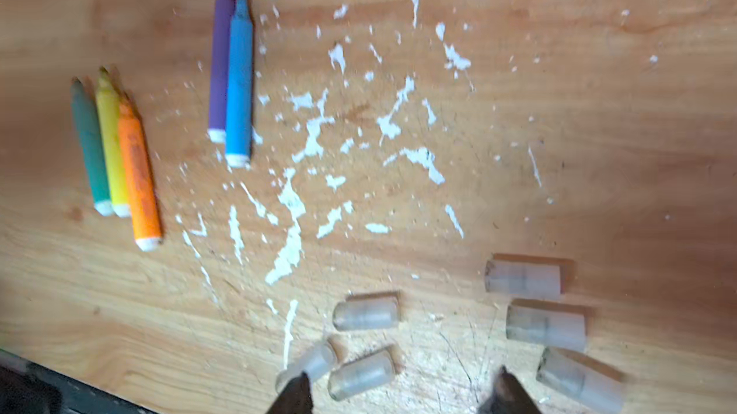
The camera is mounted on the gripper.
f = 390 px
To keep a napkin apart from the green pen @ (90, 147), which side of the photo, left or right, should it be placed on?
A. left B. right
B. right
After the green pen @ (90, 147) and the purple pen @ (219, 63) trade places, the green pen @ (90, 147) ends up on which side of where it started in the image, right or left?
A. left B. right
B. right
